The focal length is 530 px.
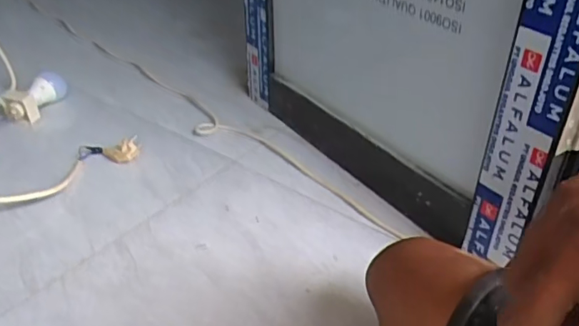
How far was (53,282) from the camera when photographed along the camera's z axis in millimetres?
690

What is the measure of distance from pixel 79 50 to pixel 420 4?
900 millimetres

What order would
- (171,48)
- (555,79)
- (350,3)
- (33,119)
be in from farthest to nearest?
(171,48) → (33,119) → (350,3) → (555,79)

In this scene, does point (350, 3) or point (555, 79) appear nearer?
point (555, 79)

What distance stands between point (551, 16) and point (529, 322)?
1.221 feet

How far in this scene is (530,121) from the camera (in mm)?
554

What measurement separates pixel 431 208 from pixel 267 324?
0.278 metres

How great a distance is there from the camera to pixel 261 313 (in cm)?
64.1

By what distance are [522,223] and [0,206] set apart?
2.356 feet

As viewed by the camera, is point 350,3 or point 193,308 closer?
point 193,308

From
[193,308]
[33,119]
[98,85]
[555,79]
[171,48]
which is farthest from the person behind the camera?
[171,48]

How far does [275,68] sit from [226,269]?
0.435 meters

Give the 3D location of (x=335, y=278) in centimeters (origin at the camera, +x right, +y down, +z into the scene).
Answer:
(6.1, 15.0, 69.2)

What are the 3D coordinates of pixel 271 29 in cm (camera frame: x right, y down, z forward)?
(-3.2, -24.2, 96.9)

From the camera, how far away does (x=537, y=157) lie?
563 mm

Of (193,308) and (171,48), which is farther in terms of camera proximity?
(171,48)

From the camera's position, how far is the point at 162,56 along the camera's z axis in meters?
1.418

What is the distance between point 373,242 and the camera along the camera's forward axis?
738 mm

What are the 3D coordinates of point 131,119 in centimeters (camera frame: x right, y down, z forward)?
(-30.3, -8.3, 103.8)

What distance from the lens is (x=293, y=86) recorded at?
3.152 feet

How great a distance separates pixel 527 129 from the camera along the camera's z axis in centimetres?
56.1

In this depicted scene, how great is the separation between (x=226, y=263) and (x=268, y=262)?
56 mm

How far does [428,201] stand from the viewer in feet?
2.412
